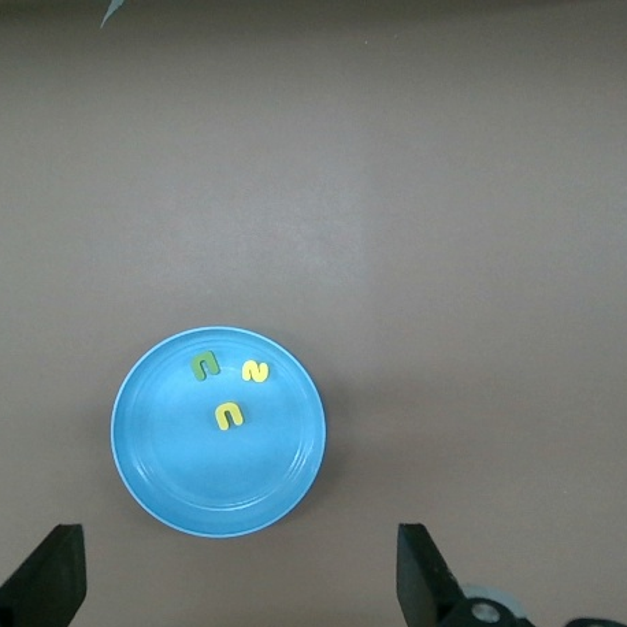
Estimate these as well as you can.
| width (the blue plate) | 19.8 centimetres. |
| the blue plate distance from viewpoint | 51.1 centimetres. |
